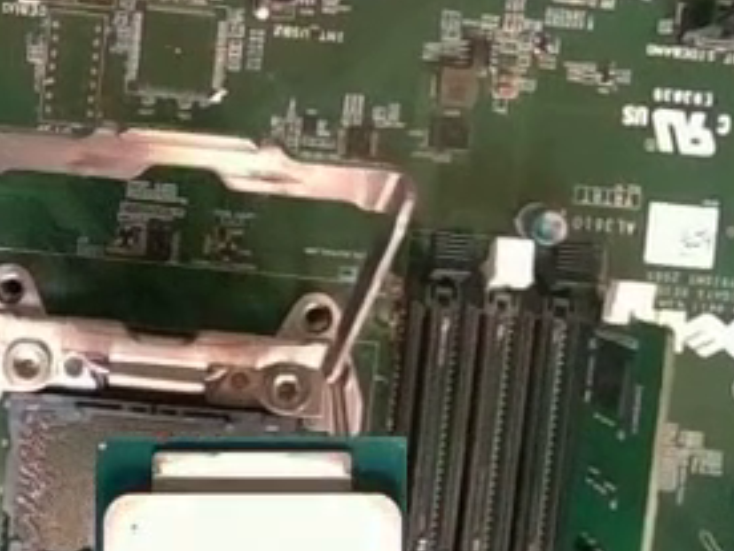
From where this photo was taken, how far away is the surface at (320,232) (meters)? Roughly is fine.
0.20 meters.

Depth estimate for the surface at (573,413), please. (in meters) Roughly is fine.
0.21 meters.

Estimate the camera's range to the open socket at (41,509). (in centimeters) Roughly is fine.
19 centimeters.

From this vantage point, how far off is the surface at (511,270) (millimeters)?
186 millimeters.

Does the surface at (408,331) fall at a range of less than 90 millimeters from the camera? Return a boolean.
False

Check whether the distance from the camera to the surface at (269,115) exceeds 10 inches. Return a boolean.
False

